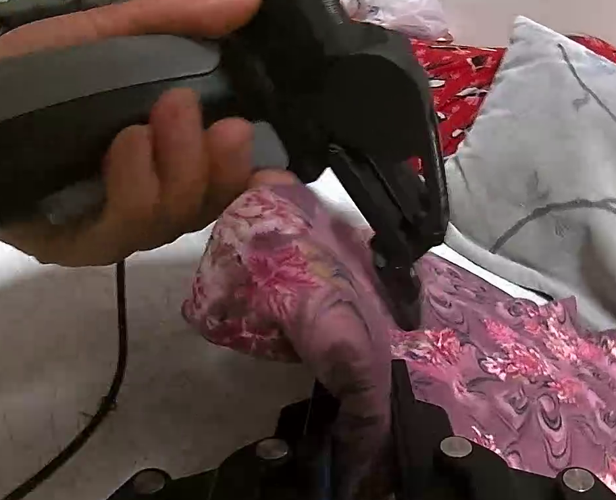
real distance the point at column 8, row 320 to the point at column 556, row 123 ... 446 millimetres
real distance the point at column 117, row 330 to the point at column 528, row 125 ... 366 millimetres
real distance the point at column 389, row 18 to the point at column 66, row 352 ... 635 millimetres
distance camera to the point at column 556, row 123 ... 307 millimetres
